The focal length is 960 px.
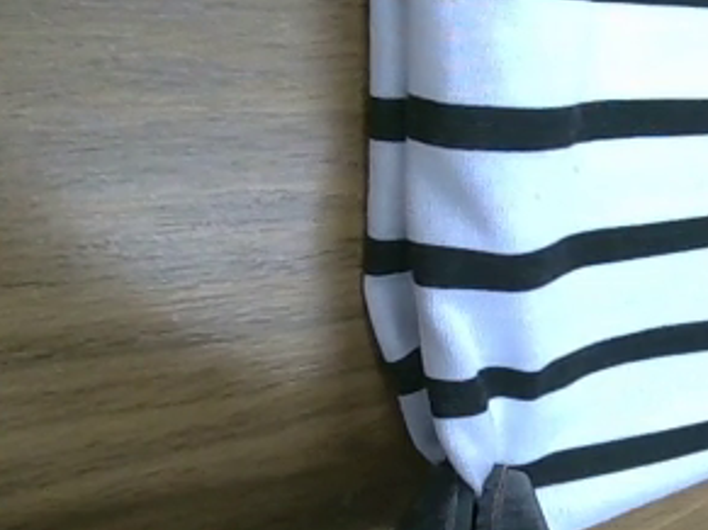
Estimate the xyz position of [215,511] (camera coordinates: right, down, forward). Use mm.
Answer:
(-19, 34, 133)

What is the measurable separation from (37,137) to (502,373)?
68mm

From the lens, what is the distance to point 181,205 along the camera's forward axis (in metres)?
0.121

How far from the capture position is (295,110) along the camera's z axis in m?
0.125

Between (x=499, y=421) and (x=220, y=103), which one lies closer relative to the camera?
(x=220, y=103)

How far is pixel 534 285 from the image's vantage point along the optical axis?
134mm

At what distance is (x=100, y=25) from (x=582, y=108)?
0.216 feet

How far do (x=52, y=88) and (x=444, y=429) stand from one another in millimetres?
67

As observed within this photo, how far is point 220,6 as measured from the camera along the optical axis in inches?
4.62

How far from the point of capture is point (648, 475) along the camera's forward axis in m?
0.167

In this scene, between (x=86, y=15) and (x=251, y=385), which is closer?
(x=86, y=15)

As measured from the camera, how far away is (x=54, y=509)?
121mm

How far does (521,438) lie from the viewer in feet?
0.476

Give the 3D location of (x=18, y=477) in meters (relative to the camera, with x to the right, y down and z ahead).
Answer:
(-0.039, 0.025, 0.118)

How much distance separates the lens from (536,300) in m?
0.135

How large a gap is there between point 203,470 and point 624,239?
74 millimetres

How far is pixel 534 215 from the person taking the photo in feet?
0.427

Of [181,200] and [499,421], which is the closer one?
[181,200]

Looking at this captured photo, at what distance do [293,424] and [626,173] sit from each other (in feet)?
0.209

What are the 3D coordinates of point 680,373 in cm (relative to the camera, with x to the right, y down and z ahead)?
(5.9, 1.9, 16.6)

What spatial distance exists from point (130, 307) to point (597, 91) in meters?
0.072
